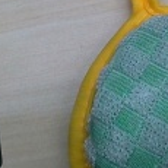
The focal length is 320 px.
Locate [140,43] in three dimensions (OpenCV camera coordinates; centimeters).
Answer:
(2.5, -1.8, 13.6)

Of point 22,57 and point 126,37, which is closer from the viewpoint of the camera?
point 126,37

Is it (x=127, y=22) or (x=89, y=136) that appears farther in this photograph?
(x=127, y=22)

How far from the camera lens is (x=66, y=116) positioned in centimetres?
16.0

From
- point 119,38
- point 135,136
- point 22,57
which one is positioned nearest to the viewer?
point 135,136

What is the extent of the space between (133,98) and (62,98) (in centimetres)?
4.7

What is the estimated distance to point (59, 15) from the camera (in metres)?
0.176

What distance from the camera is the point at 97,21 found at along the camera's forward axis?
0.172 meters

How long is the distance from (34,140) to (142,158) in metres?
0.060

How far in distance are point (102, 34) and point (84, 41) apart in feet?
0.035

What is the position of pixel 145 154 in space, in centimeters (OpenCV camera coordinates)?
(2.4, 2.7, 12.1)

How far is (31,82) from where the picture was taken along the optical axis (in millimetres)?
168

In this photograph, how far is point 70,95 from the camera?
163 millimetres

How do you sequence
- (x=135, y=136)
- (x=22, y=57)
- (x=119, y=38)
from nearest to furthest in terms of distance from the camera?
1. (x=135, y=136)
2. (x=119, y=38)
3. (x=22, y=57)

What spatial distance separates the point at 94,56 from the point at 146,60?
4.1 centimetres

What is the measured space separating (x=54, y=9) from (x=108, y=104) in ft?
0.243

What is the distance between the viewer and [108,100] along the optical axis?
129 mm

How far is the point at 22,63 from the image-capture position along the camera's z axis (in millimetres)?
171

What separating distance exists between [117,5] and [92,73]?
0.049 meters

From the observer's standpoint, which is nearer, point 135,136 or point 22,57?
point 135,136

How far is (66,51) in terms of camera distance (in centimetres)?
17.0

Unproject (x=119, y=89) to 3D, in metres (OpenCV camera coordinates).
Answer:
(0.015, 0.002, 0.129)

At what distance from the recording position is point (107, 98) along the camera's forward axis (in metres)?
0.129
